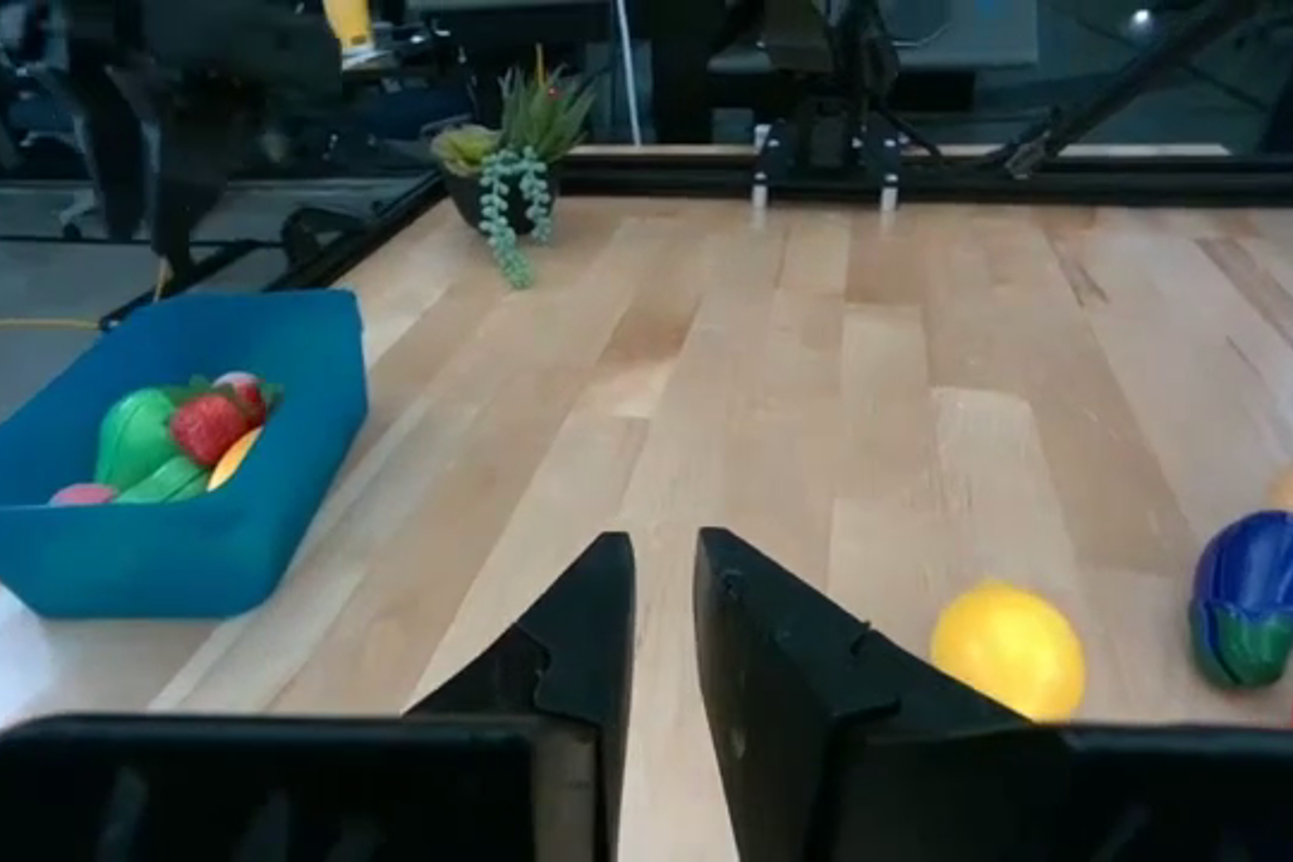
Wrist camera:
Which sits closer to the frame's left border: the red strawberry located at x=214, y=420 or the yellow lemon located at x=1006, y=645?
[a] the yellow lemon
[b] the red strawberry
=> b
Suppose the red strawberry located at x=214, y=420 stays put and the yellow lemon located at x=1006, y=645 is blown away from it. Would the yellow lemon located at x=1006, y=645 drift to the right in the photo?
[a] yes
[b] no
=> a
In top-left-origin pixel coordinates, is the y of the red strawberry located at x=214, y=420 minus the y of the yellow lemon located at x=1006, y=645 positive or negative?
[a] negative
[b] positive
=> a
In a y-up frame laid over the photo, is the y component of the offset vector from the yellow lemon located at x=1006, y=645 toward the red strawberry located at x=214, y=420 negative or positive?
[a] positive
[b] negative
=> a
